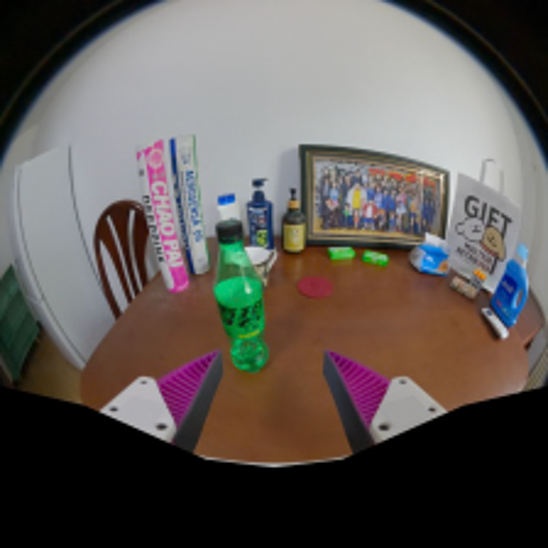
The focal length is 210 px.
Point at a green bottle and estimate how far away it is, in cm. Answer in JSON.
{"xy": [238, 289], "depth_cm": 24.9}
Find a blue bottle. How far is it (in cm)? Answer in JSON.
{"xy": [260, 209], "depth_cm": 60.8}
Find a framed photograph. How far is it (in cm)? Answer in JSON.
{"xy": [348, 196], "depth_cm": 67.0}
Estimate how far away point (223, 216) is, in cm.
58.2
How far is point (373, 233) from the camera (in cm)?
70.8
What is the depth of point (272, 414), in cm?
26.7
